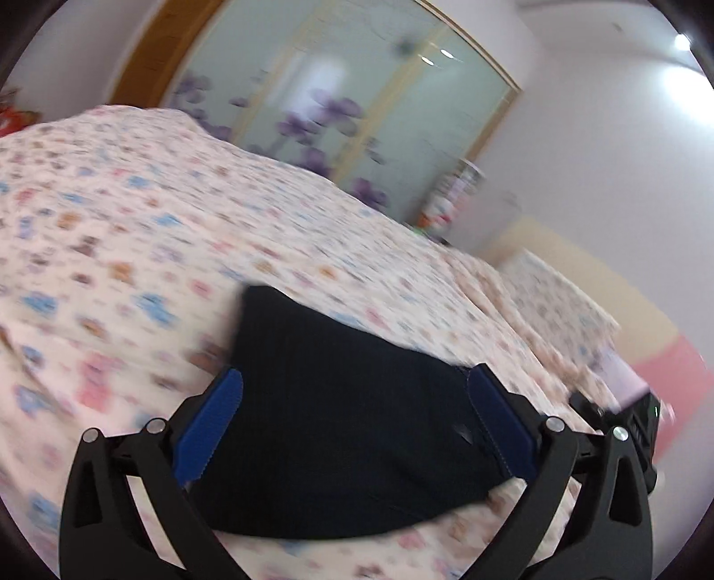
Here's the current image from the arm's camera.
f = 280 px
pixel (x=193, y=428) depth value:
6.6 cm.
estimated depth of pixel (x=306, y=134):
179.8 cm.
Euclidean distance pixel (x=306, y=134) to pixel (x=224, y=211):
168.3 cm.
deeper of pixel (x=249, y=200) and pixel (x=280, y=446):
Pixel (x=249, y=200).
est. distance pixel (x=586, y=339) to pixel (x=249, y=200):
121.4 cm.
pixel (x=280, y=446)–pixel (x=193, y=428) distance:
11.9 cm.
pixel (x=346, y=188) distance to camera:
209.5 cm.
